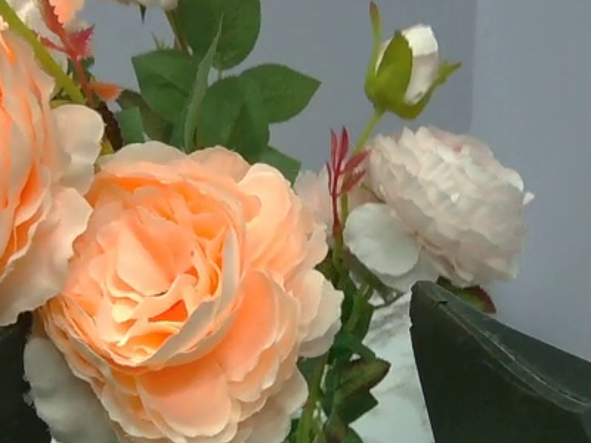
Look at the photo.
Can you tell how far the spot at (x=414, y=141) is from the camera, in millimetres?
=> 205 mm.
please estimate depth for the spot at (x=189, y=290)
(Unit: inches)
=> 4.2 in.
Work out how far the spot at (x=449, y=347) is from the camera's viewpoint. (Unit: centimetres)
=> 11.8 cm.
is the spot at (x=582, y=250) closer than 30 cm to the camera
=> No.
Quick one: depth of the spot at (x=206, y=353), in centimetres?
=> 10.9 cm.
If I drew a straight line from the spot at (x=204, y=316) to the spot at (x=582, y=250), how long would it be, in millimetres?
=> 488 mm.
